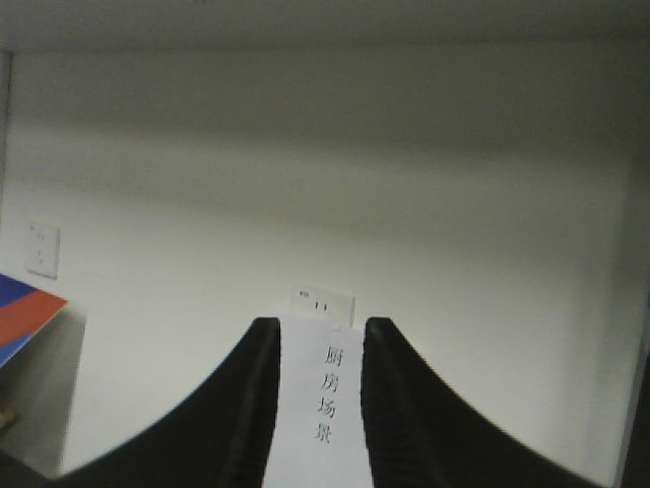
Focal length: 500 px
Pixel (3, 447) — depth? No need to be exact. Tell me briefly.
It's about 993 mm away.
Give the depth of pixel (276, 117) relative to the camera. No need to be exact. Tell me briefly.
I'd say 663 mm.
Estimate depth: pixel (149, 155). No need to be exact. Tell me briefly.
Maybe 772 mm.
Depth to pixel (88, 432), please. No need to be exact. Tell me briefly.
Somewhere near 873 mm.
